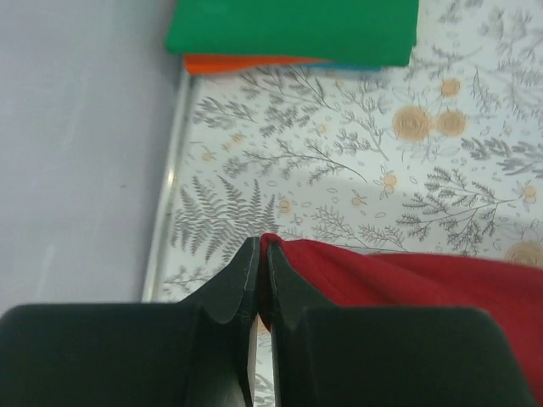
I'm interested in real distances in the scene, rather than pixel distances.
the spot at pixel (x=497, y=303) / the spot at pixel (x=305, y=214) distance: 0.20 m.
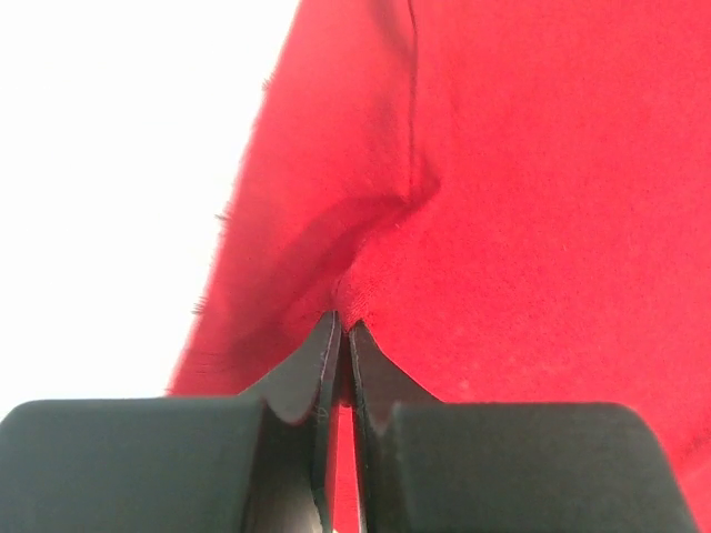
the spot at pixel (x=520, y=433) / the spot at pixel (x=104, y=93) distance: 0.15 m.
